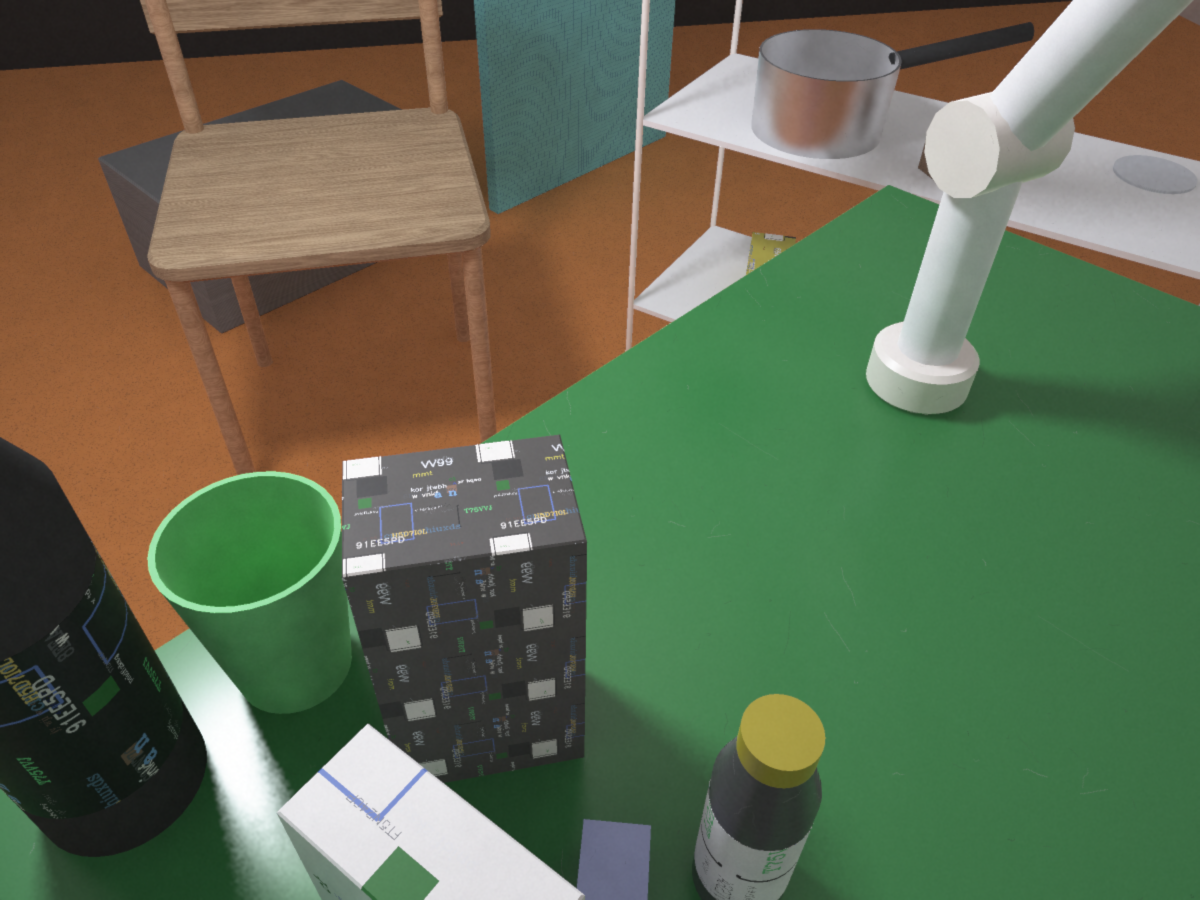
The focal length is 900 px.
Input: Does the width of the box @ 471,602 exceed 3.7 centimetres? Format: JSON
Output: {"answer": true}
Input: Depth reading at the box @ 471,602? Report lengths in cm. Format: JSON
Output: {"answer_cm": 34.5}
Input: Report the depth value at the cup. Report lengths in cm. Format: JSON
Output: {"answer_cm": 47.0}
